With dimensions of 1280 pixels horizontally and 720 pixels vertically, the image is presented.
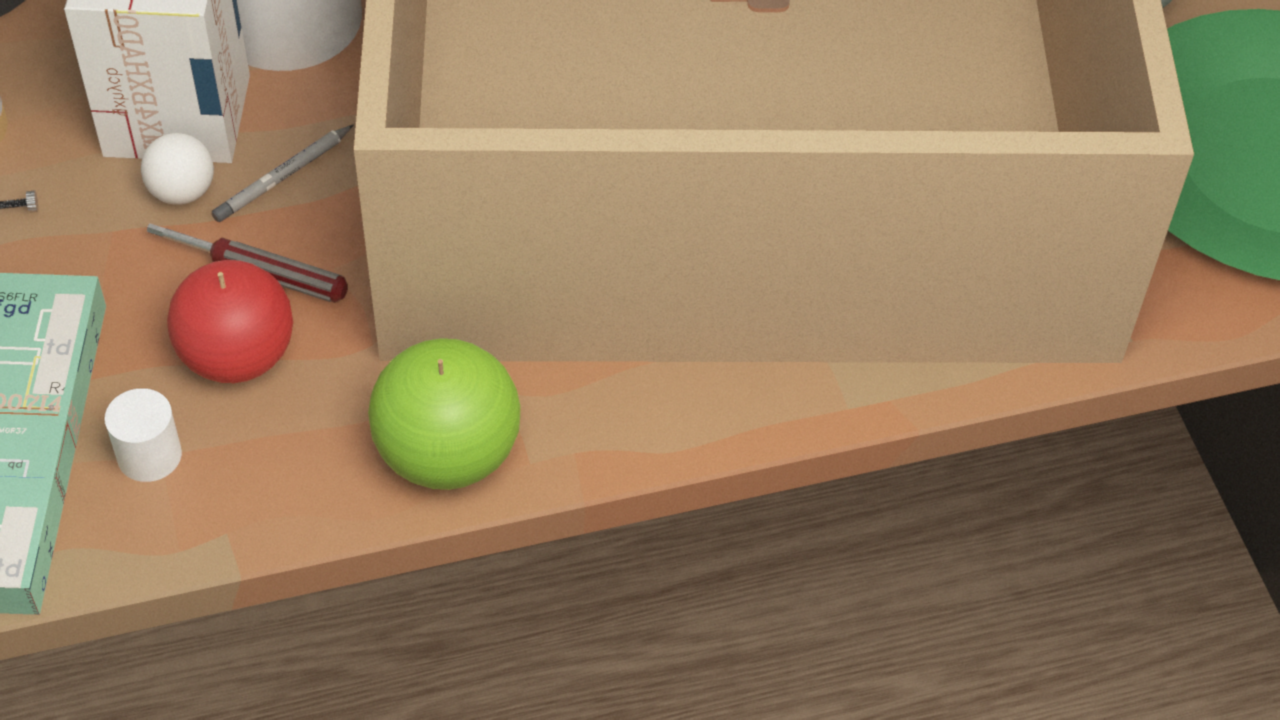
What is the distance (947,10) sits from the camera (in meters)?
1.33

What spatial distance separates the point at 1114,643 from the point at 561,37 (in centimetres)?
101.5

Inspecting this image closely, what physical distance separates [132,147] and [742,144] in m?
0.39

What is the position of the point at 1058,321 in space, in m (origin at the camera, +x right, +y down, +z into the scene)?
(0.220, -0.020, 1.151)

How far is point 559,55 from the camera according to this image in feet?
4.27

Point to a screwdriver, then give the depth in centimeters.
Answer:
[268,262], 118.9 centimeters

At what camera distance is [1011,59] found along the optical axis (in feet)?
4.30

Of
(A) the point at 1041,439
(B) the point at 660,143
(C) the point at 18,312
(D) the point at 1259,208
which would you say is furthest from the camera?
(A) the point at 1041,439

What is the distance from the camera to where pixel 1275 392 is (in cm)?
200.6

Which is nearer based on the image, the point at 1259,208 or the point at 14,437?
the point at 14,437

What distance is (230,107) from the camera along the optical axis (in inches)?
48.72

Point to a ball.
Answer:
[177, 168]

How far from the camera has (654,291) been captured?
112.6 centimetres

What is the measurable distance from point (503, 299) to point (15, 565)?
275mm

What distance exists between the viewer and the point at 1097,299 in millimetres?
1136

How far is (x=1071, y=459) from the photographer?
86.20 inches

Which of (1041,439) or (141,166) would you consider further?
(1041,439)

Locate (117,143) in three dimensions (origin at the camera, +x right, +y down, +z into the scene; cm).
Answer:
(-29.6, -12.3, 124.0)

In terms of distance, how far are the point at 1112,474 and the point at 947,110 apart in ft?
3.21
